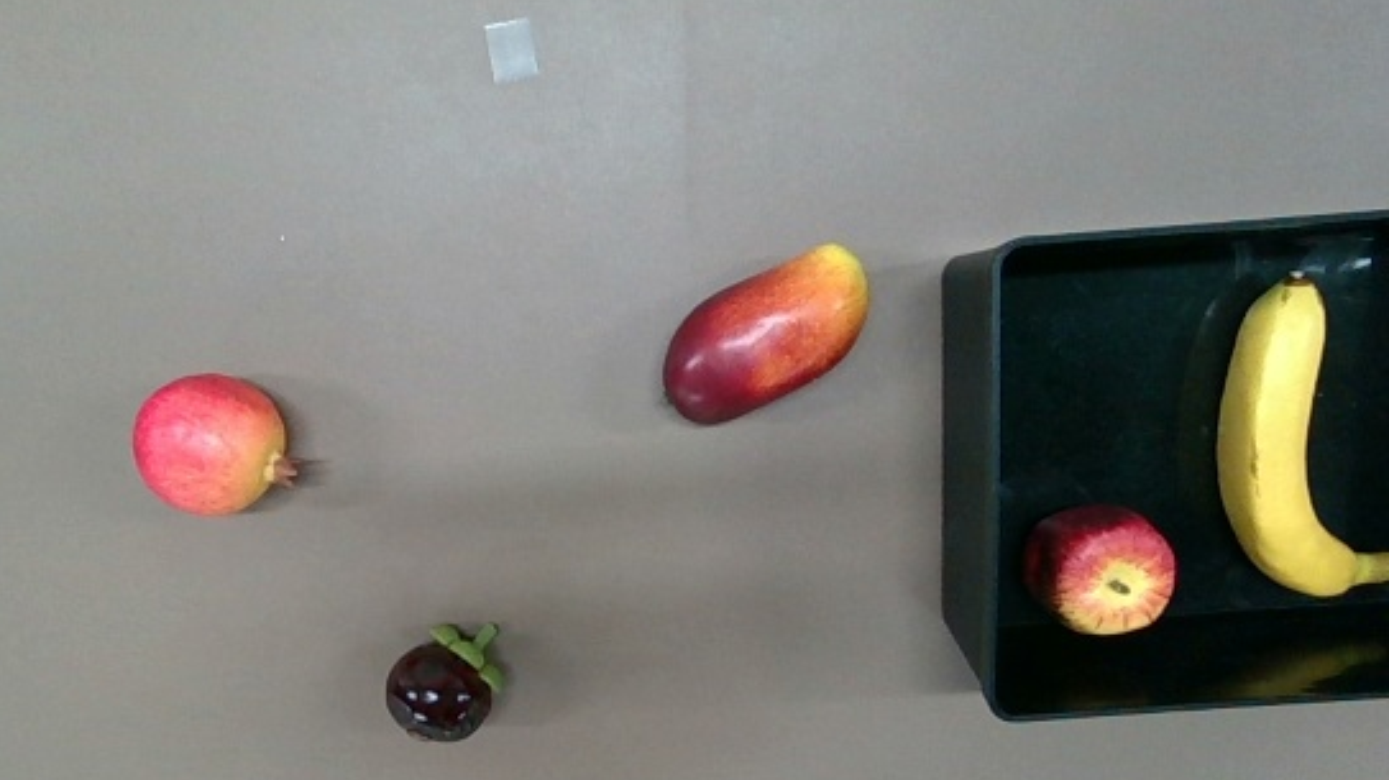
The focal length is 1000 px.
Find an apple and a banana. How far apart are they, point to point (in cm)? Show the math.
Apple: at (1101, 569), depth ≈ 51.9 cm
Banana: at (1272, 469), depth ≈ 53.0 cm
Difference across the image ≈ 11.3 cm
Depth difference = 53.0 - 51.9 = 1.1 cm
Straight-line distance = √(difference across the image² + depth difference²) = √(11.3² + 1.1²) = 11.4 cm
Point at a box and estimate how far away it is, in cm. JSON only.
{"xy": [975, 489], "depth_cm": 50.1}
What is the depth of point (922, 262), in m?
0.546
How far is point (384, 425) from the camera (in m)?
0.572
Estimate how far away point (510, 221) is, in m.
0.545
